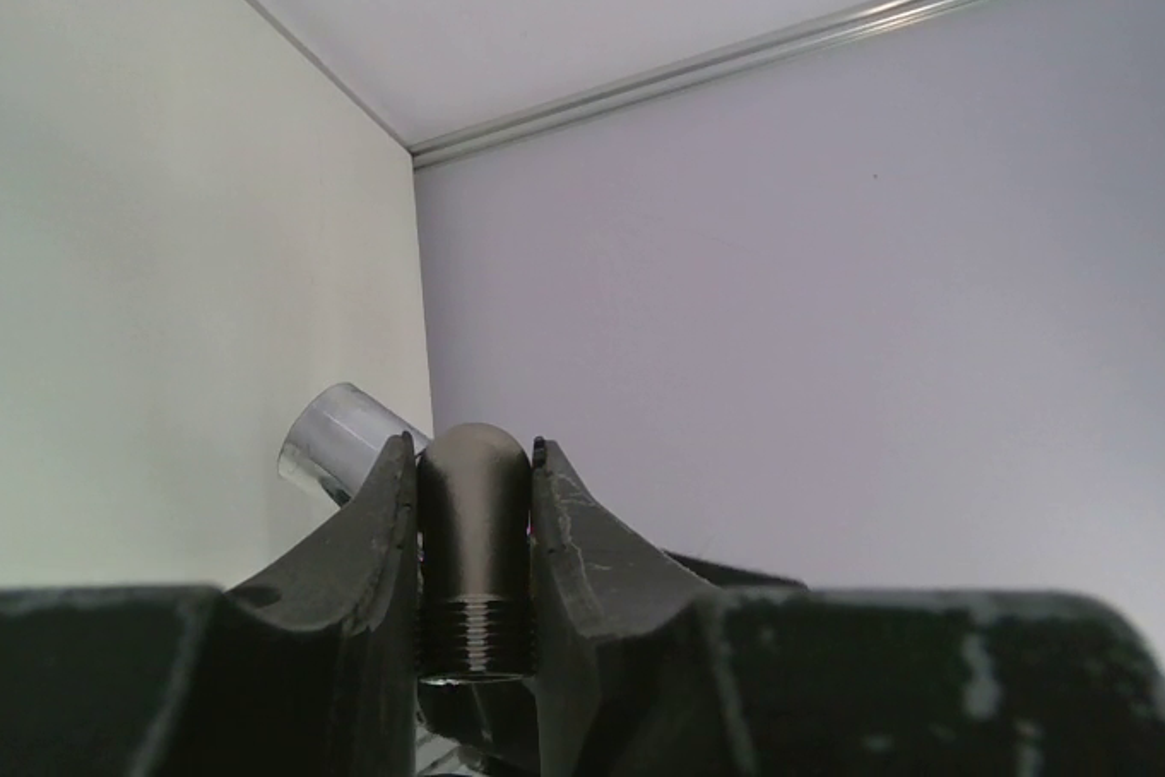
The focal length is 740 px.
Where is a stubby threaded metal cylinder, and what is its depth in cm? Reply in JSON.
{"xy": [478, 639], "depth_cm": 11.4}
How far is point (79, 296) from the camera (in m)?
0.47
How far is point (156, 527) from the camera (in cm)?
49.6
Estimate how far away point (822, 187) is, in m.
0.87
